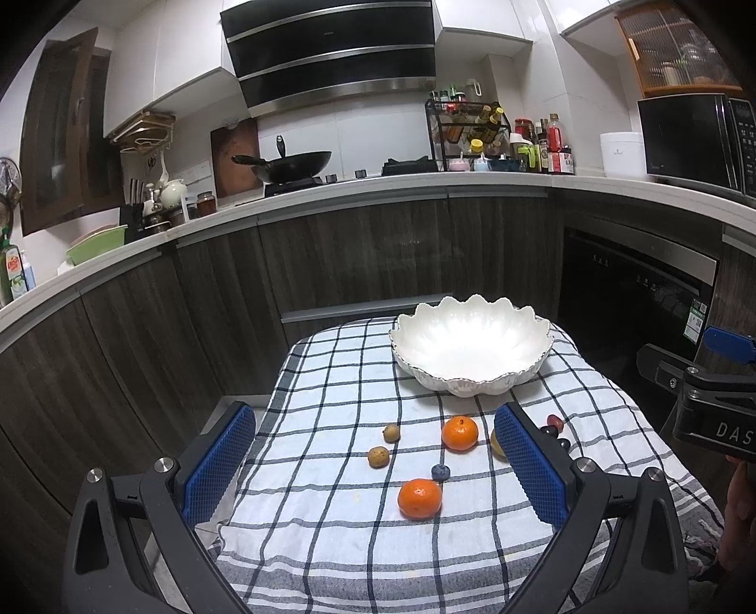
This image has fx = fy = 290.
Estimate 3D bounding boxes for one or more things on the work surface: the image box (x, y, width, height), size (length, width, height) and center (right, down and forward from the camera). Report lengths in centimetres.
small brown longan: [367, 446, 23, 22]; [2.5, 1.7, 1.8]; [0.1, 18.3, 31.8] cm

